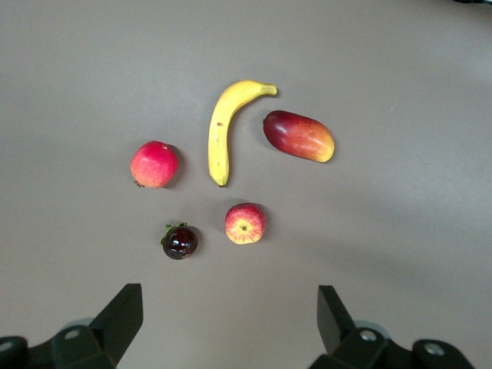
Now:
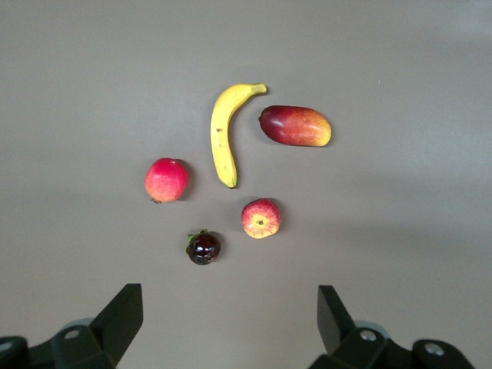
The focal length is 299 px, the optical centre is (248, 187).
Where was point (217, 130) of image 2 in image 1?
[218, 124]
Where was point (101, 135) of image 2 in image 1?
[94, 103]
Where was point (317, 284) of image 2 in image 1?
[289, 299]
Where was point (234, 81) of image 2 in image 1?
[245, 76]
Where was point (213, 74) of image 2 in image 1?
[224, 64]
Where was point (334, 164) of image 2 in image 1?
[330, 182]
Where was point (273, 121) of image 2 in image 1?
[277, 126]
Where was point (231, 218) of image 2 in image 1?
[214, 217]
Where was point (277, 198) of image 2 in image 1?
[266, 206]
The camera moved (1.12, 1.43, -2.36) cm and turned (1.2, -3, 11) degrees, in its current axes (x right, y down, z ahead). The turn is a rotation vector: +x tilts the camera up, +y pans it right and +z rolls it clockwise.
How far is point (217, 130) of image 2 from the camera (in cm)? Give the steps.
Match in image 1: (218, 124)
Lens distortion: small
Corrected for the turn = (218, 124) rotated by (-1.2, 3, -11) degrees = (223, 136)
Shift in x = 223 - 217 = 6 px, too small to triangulate
Estimated depth ≈ 51.7 cm
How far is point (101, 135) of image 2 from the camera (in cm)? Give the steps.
Match in image 1: (94, 103)
Lens distortion: small
Corrected for the turn = (94, 103) rotated by (-1.2, 3, -11) degrees = (102, 140)
Shift in y = 140 - 135 = 5 px, too small to triangulate
Estimated depth ≈ 58.8 cm
